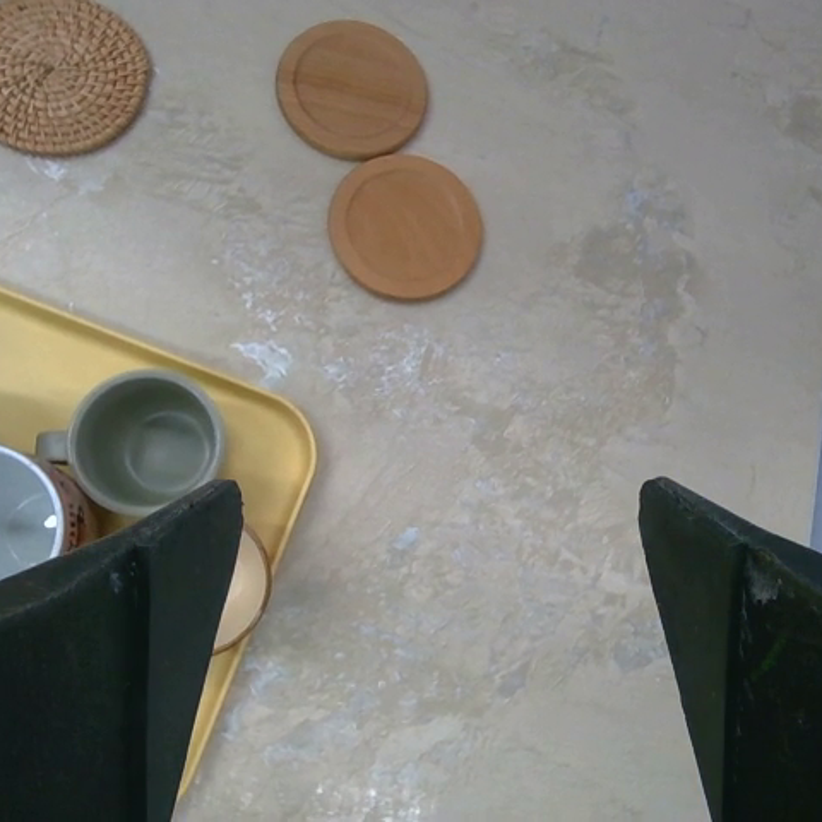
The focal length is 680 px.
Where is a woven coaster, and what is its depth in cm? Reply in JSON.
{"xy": [50, 72], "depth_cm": 36.8}
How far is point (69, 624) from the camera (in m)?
0.082
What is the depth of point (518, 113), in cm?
42.6
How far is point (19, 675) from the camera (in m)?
0.072
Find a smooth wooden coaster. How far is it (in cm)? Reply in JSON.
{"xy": [351, 84], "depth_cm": 40.1}
